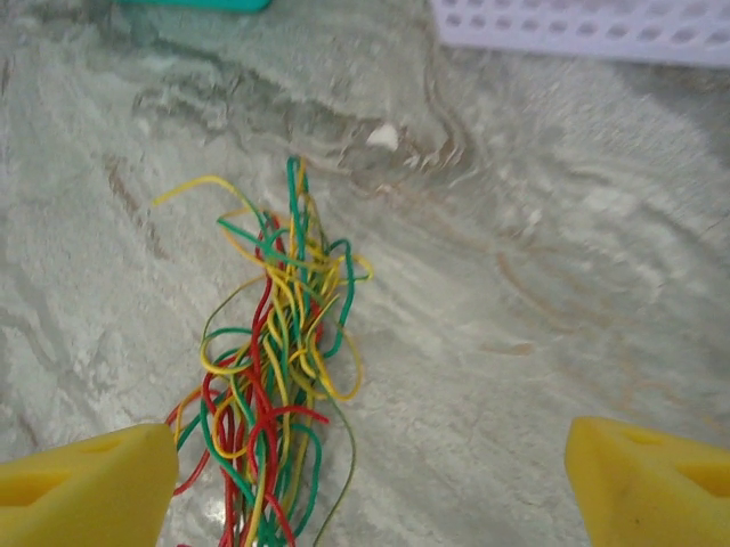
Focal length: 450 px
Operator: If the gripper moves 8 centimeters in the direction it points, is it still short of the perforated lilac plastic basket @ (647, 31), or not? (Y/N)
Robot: Y
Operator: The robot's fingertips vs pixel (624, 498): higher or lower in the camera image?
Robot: Higher
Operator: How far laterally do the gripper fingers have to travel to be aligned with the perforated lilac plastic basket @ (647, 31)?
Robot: Right: 14.1 centimeters
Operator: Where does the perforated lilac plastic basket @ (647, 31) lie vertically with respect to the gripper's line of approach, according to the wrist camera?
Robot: Up: 8.8 centimeters
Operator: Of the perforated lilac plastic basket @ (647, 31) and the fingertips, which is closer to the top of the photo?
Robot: The perforated lilac plastic basket @ (647, 31)
